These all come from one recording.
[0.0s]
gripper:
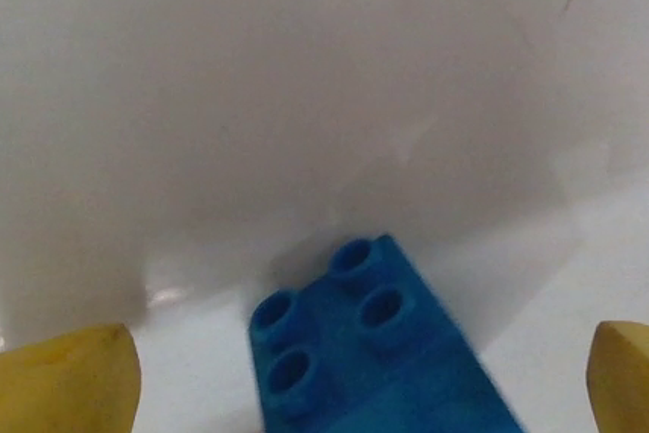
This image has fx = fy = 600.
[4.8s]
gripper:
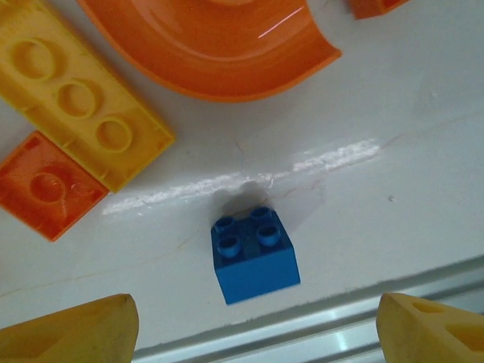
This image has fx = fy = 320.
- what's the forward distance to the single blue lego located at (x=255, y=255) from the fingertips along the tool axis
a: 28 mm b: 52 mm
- a
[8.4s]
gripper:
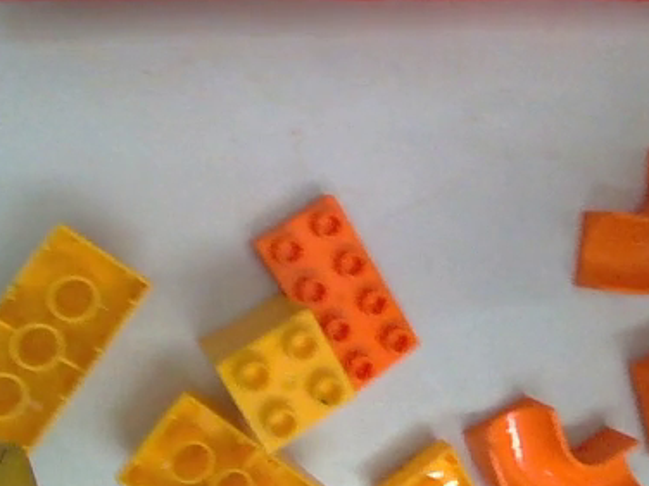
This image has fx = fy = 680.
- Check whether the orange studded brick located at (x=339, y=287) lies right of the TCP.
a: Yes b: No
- b
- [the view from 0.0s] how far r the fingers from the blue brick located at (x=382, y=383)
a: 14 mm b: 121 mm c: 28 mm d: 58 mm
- a
